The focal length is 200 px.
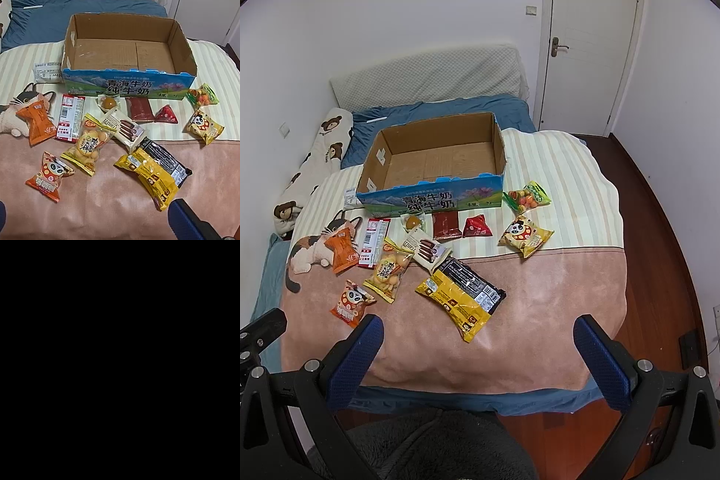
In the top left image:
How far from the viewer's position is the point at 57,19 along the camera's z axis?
1.281 metres

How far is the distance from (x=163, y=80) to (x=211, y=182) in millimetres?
294

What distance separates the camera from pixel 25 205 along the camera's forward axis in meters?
0.385

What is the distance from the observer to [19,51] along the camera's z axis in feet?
1.895

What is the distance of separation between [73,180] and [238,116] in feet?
1.745

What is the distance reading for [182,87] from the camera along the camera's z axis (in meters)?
0.511

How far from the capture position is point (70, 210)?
40.6 cm

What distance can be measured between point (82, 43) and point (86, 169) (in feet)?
1.395

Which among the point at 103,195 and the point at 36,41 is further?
the point at 36,41

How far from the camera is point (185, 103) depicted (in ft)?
1.843

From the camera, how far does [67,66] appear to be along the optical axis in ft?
1.671

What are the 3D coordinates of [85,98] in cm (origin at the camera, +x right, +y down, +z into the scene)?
(-9.5, -5.9, 54.2)

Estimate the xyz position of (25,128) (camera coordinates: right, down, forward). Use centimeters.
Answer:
(-23.9, 1.9, 45.7)

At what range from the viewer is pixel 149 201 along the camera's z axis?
438 millimetres

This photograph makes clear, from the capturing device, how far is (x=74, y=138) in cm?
47.6

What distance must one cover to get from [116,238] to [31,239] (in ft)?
0.689

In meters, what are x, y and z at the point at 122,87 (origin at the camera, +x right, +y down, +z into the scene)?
(0.008, -0.085, 0.511)

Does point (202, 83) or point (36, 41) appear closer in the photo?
point (202, 83)

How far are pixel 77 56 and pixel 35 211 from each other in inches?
18.80

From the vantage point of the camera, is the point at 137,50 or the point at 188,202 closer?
the point at 188,202

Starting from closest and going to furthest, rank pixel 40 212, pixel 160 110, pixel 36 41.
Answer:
pixel 40 212
pixel 160 110
pixel 36 41

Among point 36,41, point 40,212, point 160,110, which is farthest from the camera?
point 36,41

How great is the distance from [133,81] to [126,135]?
136 mm
